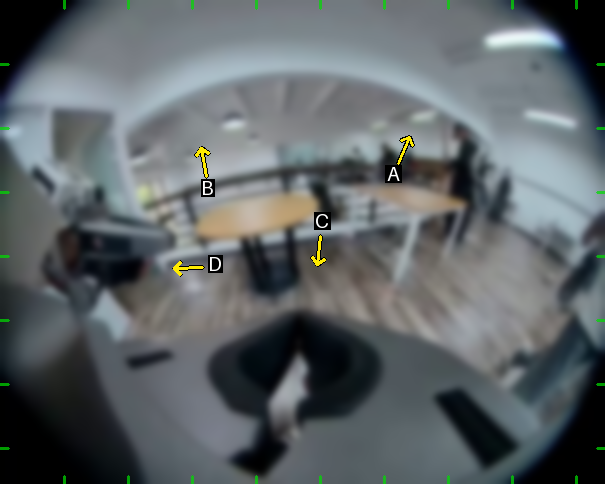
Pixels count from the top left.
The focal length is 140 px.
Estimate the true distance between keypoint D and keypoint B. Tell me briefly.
Roughly 21.2 feet.
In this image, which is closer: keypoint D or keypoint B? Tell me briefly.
Keypoint D is the nearer one.
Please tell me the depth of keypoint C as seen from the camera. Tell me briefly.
5.2 feet from the camera.
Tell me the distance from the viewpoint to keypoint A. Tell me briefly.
Maybe 12.9 feet.
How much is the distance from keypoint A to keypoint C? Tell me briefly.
Somewhere around 20.3 feet.
